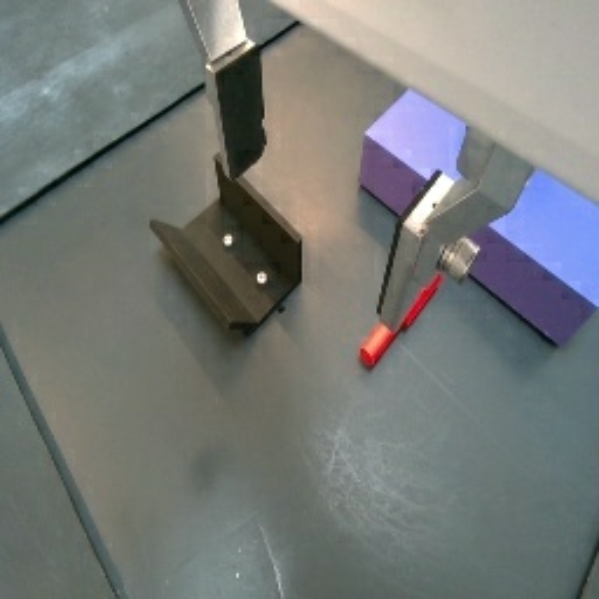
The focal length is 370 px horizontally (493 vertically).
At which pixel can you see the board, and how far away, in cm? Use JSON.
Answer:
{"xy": [553, 230], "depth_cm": 31.3}

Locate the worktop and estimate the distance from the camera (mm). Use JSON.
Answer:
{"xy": [209, 469], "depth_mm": 283}

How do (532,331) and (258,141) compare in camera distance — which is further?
(532,331)

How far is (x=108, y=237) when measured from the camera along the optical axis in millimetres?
384

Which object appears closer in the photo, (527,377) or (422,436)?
(422,436)

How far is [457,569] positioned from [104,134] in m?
0.481

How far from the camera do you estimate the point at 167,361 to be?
0.322 meters

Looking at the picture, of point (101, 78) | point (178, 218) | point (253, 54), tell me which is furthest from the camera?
point (101, 78)

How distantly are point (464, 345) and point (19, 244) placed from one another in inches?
17.77

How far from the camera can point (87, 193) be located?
0.411m

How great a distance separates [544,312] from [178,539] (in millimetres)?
330

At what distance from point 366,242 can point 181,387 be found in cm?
21.0

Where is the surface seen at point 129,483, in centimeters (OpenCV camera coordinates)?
(-12.5, 10.6, 27.9)

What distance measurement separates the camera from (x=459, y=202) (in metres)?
0.095

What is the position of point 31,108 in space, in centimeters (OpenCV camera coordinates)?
(-28.8, -15.7, 39.8)

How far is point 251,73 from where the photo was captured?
153 millimetres

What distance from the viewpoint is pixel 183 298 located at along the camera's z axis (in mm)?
350

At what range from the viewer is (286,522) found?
0.874ft

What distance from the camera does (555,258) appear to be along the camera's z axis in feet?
0.983
